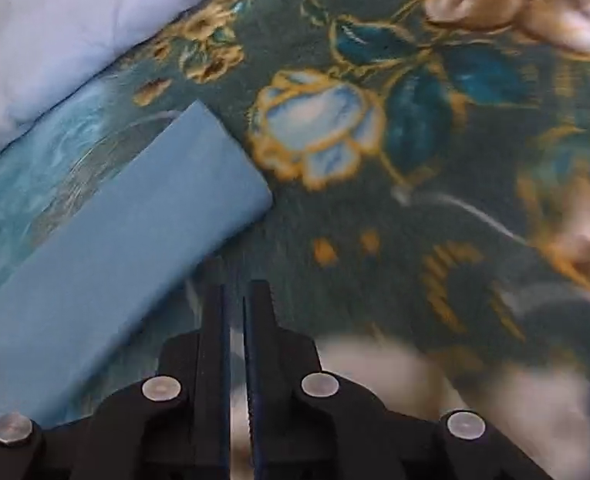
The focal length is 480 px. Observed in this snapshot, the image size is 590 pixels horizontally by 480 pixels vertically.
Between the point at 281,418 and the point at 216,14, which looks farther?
the point at 216,14

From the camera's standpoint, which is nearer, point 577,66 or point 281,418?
point 281,418

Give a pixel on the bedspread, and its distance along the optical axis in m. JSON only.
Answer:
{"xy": [577, 260], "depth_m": 0.151}

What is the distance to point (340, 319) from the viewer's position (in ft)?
0.599

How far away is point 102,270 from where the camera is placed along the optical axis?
0.239 m

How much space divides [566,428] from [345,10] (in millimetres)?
252

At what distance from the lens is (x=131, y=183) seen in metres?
0.263

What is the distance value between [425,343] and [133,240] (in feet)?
0.522

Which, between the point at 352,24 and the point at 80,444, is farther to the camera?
the point at 352,24

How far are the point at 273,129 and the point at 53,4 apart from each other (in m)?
0.286

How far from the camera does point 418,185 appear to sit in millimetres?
194

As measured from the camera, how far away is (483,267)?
167 mm

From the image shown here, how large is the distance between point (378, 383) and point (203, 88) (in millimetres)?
213

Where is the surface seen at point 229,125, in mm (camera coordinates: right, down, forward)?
(-37, -65, 261)

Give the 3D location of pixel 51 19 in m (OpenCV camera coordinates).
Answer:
(-0.217, -0.194, 0.346)

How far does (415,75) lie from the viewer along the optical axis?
0.722 ft

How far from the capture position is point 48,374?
0.721 ft

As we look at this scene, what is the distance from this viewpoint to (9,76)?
349 millimetres
